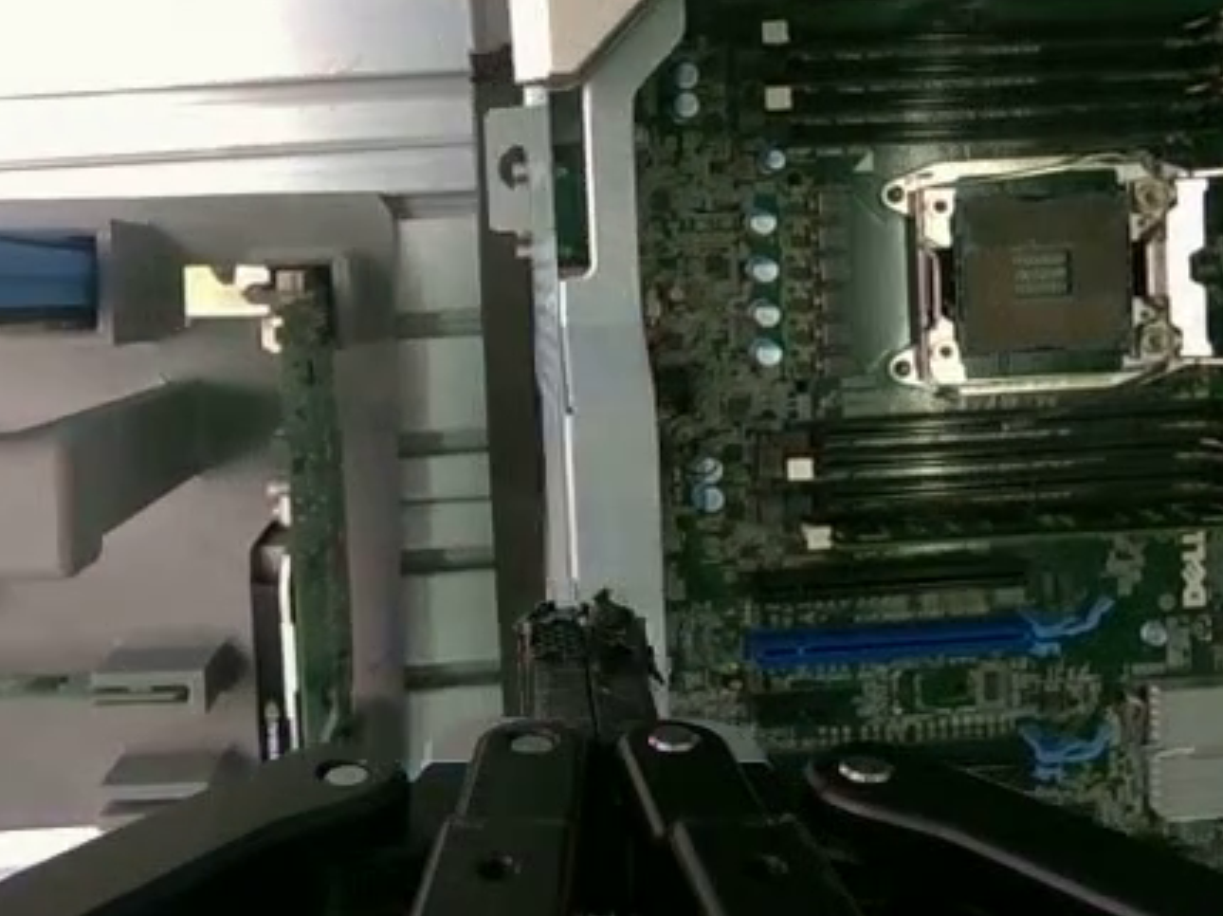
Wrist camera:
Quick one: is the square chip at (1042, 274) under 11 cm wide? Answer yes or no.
Yes.
